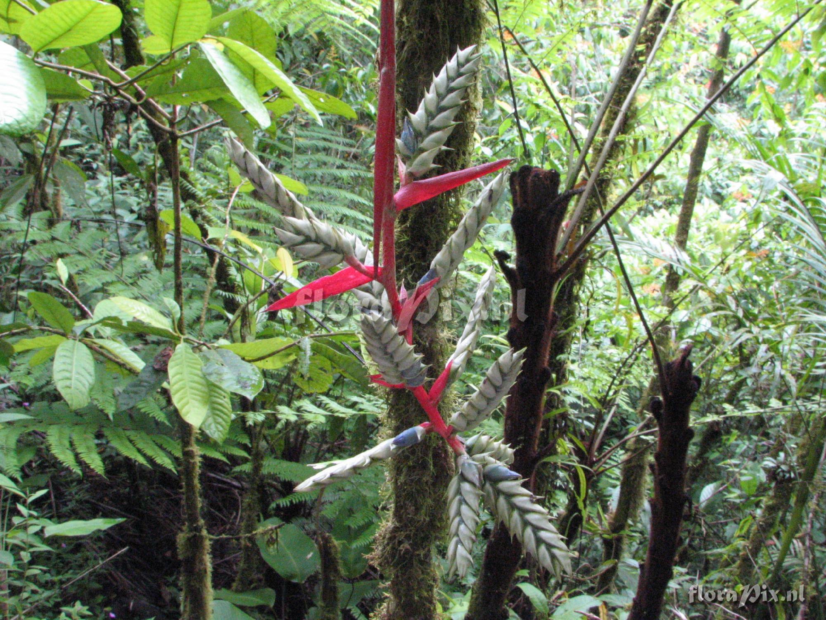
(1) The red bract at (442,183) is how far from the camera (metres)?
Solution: I'd say 0.395 metres.
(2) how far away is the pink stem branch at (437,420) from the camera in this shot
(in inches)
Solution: 18.4 inches.
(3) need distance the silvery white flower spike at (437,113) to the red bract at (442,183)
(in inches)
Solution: Around 2.1 inches, point to point.
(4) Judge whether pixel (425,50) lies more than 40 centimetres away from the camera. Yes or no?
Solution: Yes.
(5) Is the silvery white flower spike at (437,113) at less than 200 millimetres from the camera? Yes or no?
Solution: No.
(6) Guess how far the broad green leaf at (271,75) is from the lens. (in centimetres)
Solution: The camera is 54.5 centimetres from the broad green leaf at (271,75).
